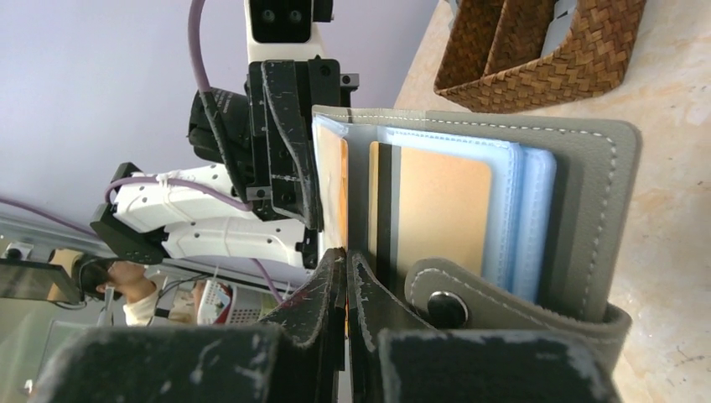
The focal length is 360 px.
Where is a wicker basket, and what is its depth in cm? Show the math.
Pixel: (497, 77)
Opposite edges: (443, 56), (630, 56)
Size in the image = 630 - 443 = 187 px
Physical size ≈ 20.4 cm
Depth = focal length × physical size / size in the image = 360 × 20.4 / 187 = 39.3 cm
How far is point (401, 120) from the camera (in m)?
0.116
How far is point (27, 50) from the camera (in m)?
0.602
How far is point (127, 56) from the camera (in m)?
0.643
